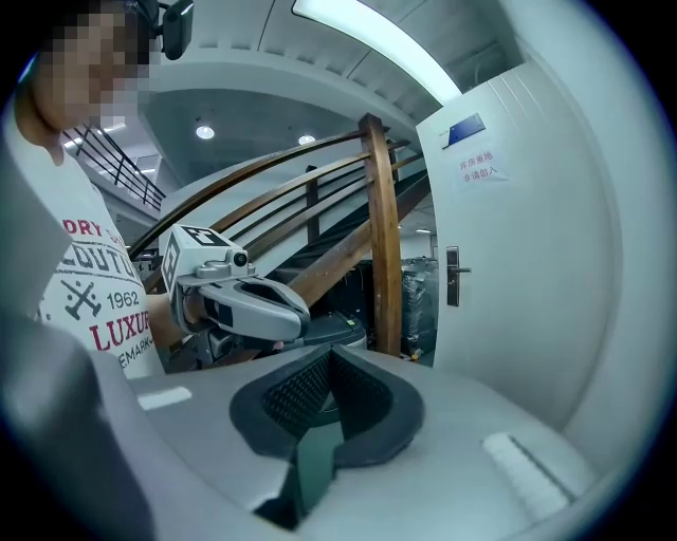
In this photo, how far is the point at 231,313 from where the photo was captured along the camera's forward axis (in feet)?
0.39

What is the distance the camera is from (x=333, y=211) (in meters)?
2.58

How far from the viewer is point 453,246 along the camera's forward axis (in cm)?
80.9

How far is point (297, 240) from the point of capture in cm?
237.7

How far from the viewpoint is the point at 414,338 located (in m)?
1.52

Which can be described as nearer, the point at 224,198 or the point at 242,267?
the point at 242,267

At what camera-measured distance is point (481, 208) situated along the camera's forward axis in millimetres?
631

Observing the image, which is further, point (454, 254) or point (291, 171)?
point (291, 171)

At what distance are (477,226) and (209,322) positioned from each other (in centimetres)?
105.6

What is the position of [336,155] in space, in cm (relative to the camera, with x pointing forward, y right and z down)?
(270.8, -1.8, -217.4)

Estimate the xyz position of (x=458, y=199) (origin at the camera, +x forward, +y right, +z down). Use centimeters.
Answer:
(73.8, 68.2, -39.3)

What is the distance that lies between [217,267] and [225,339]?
3.06 inches

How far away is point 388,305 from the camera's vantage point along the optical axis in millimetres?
1137

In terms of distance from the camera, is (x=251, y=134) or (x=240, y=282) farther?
(x=251, y=134)

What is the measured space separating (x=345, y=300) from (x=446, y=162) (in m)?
1.41

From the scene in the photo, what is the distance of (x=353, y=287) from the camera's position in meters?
1.64

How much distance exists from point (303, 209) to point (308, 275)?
1.77m

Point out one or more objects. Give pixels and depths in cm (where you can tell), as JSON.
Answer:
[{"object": "white door", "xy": [529, 276]}, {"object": "brown wooden stair post", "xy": [382, 244], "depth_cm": 115.2}]
